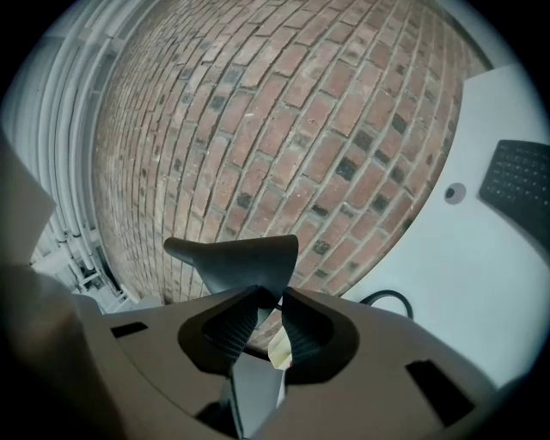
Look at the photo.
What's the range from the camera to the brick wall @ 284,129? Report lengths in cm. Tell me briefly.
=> 24.8 cm or so.
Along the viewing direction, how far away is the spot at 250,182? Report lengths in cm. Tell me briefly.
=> 30.4 cm from the camera.
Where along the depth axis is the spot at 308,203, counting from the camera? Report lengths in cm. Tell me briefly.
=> The depth is 29.6 cm.
